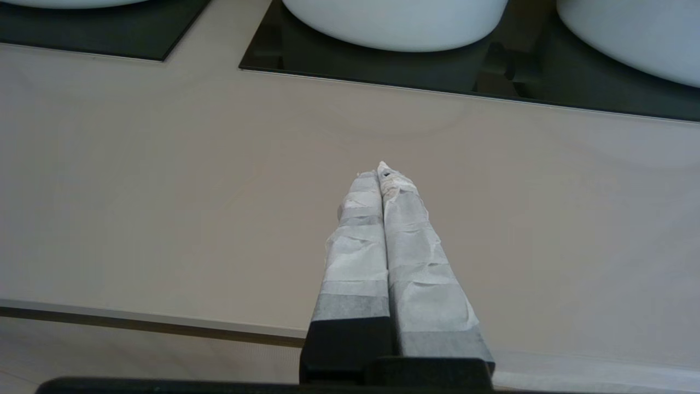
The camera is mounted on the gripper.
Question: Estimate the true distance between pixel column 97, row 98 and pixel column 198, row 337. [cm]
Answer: 25.4 cm.

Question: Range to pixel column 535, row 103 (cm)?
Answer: 35.3 cm.

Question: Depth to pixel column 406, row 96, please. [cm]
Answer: 34.7 cm.

